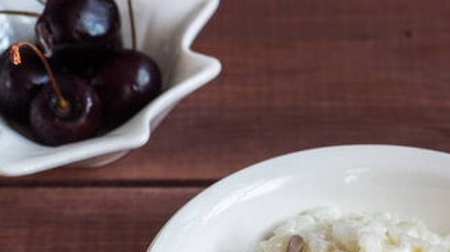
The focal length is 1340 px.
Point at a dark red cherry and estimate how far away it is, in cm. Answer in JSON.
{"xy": [126, 83], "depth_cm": 48.5}
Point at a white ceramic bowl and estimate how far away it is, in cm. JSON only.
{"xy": [398, 192], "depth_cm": 44.7}
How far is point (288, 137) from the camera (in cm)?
51.3
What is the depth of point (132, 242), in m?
0.477
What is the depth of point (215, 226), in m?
0.432
